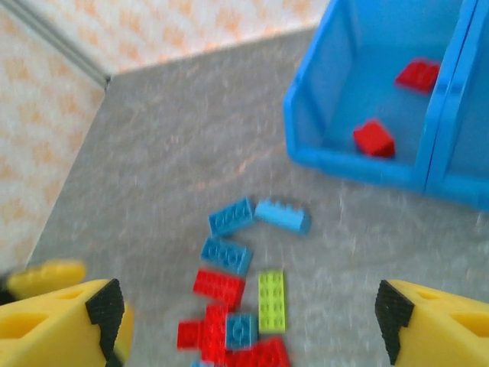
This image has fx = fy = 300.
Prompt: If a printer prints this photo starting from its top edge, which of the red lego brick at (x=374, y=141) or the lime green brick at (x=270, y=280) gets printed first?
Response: the red lego brick

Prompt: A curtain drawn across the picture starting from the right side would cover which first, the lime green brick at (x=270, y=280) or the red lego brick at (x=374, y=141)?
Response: the red lego brick

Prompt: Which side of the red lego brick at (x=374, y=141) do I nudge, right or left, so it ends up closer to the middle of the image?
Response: right

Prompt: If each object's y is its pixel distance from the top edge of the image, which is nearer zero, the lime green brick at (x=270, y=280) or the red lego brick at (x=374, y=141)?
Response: the red lego brick

